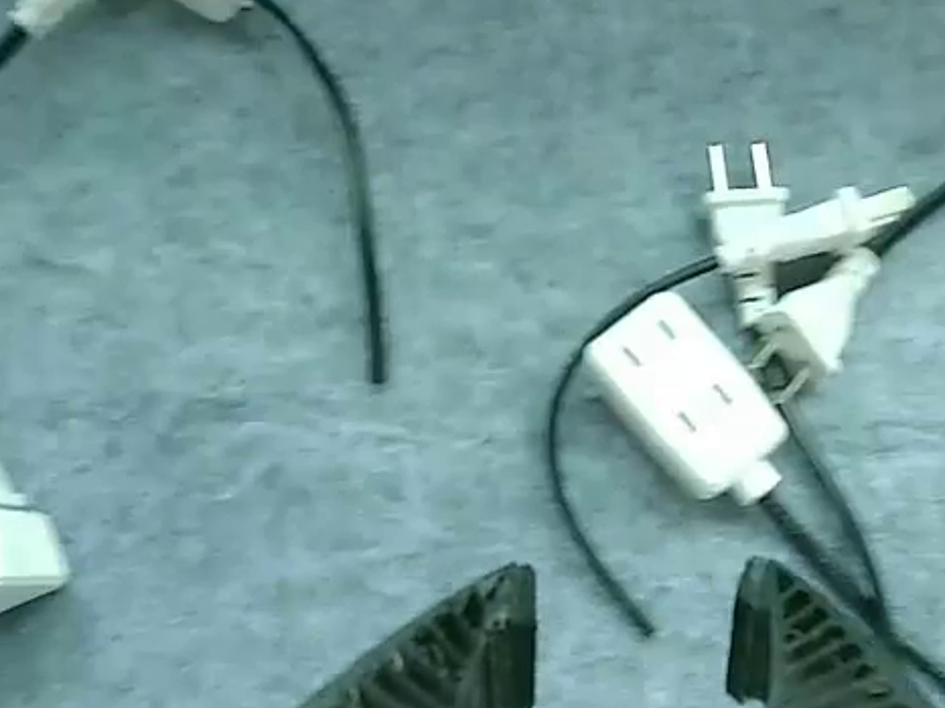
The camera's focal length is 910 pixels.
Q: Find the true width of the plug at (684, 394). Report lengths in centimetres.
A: Roughly 3.2cm.
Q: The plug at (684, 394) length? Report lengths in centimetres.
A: 5.8cm end to end.
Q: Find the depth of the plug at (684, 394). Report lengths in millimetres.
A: Looks like 231mm.
